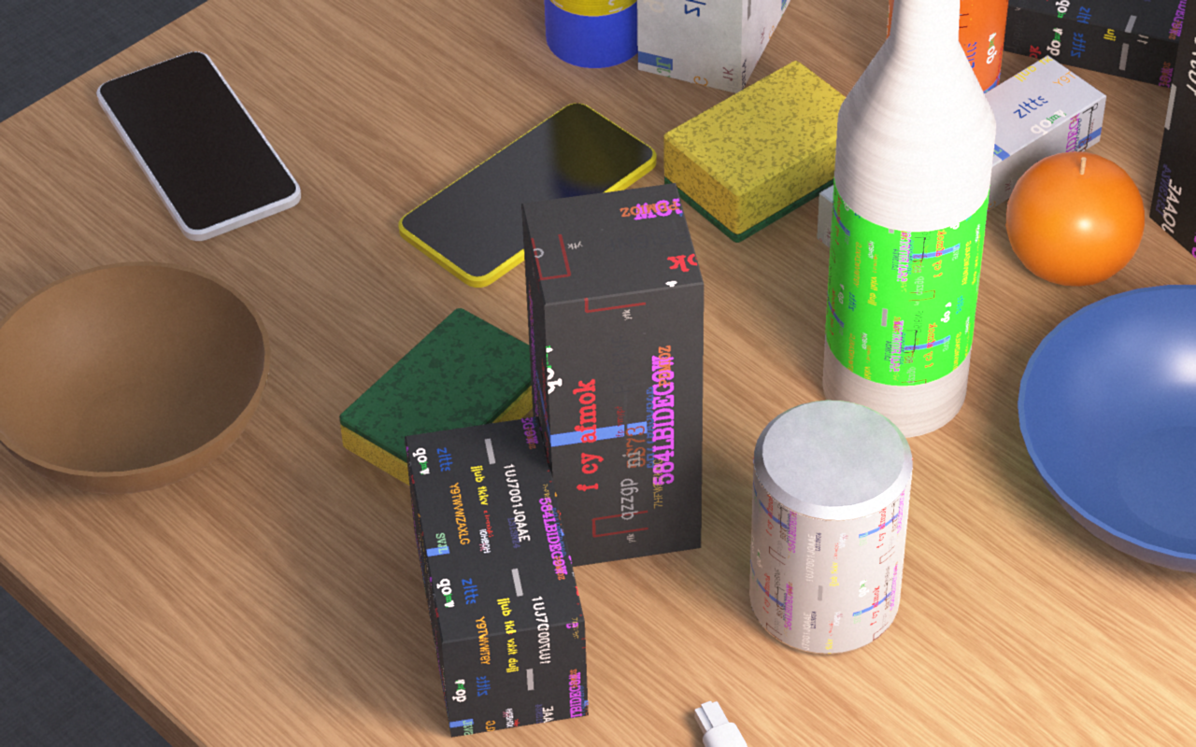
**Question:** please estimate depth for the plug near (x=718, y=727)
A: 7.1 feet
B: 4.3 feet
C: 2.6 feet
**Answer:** B

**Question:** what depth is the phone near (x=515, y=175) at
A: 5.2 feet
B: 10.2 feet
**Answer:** A

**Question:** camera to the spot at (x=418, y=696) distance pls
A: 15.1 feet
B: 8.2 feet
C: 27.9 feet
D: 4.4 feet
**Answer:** D

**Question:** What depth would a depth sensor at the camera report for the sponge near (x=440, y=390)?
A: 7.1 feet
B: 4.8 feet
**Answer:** B

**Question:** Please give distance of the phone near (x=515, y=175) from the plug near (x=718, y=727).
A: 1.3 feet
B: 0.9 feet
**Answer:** A

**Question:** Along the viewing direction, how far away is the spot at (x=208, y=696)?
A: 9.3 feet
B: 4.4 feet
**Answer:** B

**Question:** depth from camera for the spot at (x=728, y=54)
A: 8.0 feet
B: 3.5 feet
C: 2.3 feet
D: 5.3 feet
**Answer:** D

